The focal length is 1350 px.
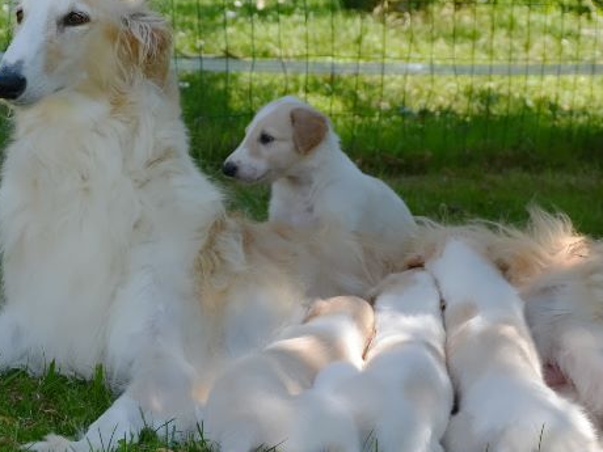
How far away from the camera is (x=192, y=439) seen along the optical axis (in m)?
4.13

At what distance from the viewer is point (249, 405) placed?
12.8ft

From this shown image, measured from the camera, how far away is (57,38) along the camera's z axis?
14.9 feet

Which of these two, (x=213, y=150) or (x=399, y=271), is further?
(x=213, y=150)

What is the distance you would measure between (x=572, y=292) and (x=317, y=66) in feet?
15.9

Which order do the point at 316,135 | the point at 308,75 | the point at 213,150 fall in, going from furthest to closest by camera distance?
the point at 308,75 → the point at 213,150 → the point at 316,135

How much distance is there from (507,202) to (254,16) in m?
4.59

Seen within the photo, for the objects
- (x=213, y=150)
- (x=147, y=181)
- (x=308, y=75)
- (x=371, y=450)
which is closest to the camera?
(x=371, y=450)

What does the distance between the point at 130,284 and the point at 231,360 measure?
1.42 feet

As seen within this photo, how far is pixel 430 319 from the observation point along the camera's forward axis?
14.8 ft

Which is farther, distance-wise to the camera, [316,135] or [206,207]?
[316,135]

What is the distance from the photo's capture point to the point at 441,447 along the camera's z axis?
13.2 ft

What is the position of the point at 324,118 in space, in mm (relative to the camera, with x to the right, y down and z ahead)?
(107, -503, 6358)

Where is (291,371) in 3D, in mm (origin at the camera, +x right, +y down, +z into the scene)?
(-30, 439, 4075)

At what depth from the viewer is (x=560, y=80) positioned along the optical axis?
10605mm

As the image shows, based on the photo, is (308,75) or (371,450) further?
(308,75)

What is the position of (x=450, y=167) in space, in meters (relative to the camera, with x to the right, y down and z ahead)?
(0.94, -0.37, 8.58)

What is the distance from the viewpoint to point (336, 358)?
13.9 feet

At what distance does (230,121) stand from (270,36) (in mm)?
2631

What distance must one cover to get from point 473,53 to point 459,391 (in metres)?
6.20

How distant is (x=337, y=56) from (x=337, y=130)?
65.2 inches

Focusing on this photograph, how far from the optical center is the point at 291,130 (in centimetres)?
633

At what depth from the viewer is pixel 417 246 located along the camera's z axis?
5302mm
